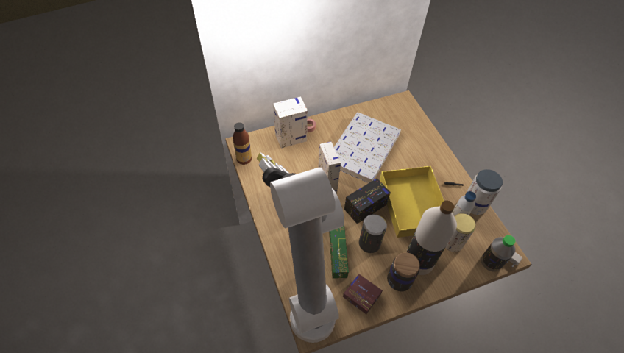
distance camera to the surface at (12, 200): 2.17 m
distance camera to the bottle at pixel (498, 253): 1.23 m
distance camera to the surface at (355, 178): 1.49 m
distance camera to the can at pixel (372, 233): 1.24 m
distance camera to the book at pixel (365, 146): 1.54 m
distance camera to the surface at (386, 341): 1.83 m
